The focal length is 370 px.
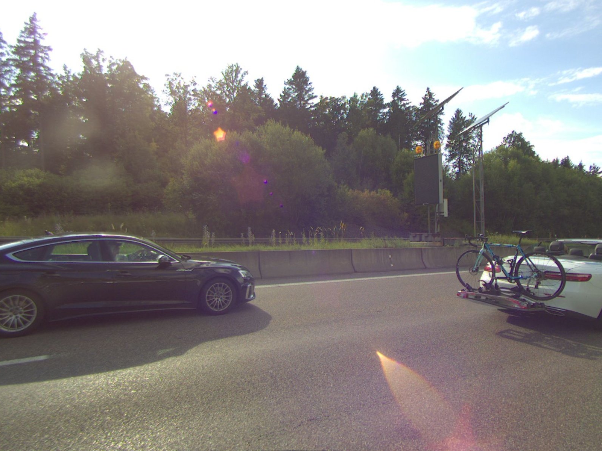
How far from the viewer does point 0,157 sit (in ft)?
219

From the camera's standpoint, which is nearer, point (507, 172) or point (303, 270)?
point (303, 270)

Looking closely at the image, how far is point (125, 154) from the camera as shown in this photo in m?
53.2

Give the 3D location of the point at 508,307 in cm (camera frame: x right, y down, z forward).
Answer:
(292, 111, 522)

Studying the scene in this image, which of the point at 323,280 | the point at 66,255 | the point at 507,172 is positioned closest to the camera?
the point at 66,255

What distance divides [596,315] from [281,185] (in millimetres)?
31855

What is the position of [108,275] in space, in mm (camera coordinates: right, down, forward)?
(-2810, 701, 5384)

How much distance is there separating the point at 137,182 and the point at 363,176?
38.6m

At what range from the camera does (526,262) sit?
540cm

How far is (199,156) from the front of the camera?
111 feet

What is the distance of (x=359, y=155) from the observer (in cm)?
6992

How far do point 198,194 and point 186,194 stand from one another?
3.51ft

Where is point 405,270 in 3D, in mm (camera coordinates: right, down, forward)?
(3631, 1500, 12924)

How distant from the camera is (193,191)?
108 ft

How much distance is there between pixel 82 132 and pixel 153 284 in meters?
70.3

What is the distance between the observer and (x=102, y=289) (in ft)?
18.0

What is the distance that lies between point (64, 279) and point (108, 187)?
35.3 metres

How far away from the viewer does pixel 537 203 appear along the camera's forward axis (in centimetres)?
5885

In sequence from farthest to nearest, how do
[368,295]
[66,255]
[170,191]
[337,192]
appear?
[337,192] > [170,191] > [368,295] > [66,255]

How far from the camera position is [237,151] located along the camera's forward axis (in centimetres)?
3395

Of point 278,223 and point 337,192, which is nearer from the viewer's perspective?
point 278,223

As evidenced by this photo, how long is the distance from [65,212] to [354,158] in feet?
150

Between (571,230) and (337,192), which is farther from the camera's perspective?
(571,230)
